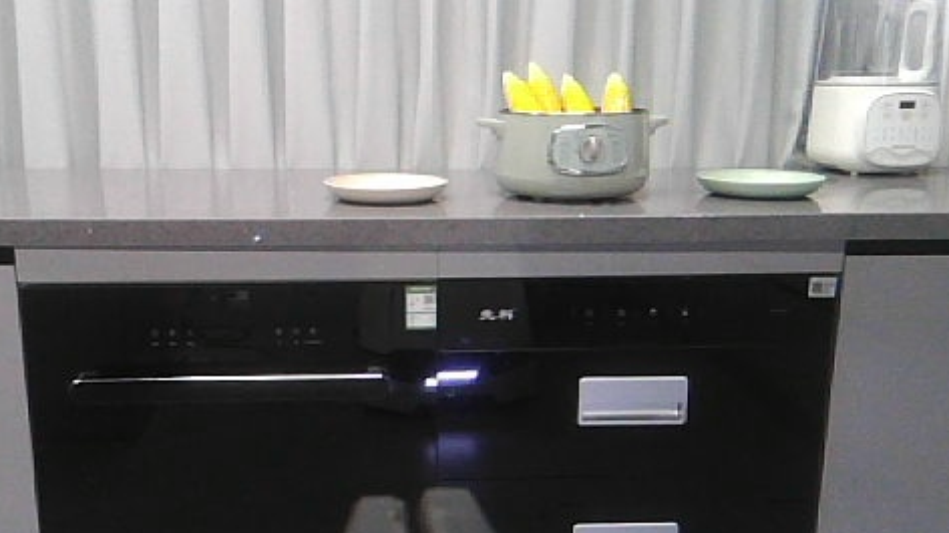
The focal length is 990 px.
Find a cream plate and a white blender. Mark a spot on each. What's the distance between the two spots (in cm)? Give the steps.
Cream plate: at (387, 184), depth ≈ 163.7 cm
White blender: at (875, 77), depth ≈ 185.9 cm
Gap across the image ≈ 92.4 cm
Depth gap = 185.9 − 163.7 = 22.2 cm
Total distance = √(gap across the image² + depth gap²) = √(92.4² + 22.2²) = 95.0 cm
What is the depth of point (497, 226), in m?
1.407
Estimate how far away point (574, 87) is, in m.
1.666
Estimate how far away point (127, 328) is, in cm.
138.1
